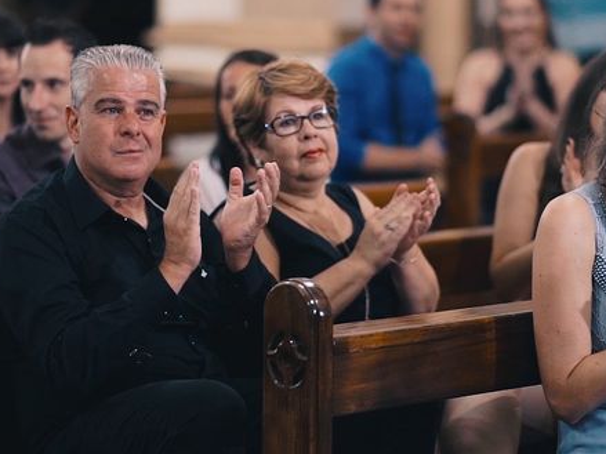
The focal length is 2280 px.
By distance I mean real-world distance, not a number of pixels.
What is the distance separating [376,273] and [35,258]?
91 cm

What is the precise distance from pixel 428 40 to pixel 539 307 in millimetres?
7855

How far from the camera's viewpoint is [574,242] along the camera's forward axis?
431 cm

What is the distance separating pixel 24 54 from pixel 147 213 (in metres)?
1.73

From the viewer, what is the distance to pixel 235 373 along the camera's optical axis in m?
4.93

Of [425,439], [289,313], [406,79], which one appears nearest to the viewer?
[289,313]

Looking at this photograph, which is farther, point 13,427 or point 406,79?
point 406,79

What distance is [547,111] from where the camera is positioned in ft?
31.0

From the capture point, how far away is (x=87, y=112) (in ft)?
15.4

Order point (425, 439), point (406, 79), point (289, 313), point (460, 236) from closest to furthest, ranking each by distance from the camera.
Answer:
point (289, 313) → point (425, 439) → point (460, 236) → point (406, 79)

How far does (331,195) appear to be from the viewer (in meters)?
5.50

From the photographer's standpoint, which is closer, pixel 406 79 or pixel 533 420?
pixel 533 420

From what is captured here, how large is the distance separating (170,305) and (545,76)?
5.33m

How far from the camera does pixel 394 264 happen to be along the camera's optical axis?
203 inches

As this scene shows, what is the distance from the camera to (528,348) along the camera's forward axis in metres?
4.55

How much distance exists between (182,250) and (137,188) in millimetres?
406

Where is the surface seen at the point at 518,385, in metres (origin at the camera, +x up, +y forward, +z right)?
(-0.32, 4.55, 0.43)

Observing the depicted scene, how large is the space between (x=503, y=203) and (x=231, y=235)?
1292mm

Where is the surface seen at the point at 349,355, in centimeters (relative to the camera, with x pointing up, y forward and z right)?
(-23, 412, 8)

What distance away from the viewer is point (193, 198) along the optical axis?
4.32 metres

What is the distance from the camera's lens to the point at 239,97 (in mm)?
5410

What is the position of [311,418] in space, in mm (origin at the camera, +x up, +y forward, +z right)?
(-339, 4030, 15)

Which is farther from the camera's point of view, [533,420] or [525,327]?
[533,420]
